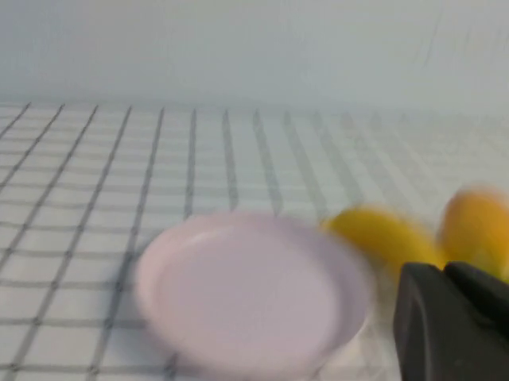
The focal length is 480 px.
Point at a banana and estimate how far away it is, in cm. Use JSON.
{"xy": [378, 233], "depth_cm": 43.7}
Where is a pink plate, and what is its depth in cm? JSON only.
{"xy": [247, 294], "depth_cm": 38.6}
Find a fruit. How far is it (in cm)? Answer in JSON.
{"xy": [477, 227], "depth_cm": 40.7}
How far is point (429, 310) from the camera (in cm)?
8.6
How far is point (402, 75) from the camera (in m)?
0.76
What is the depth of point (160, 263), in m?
0.41
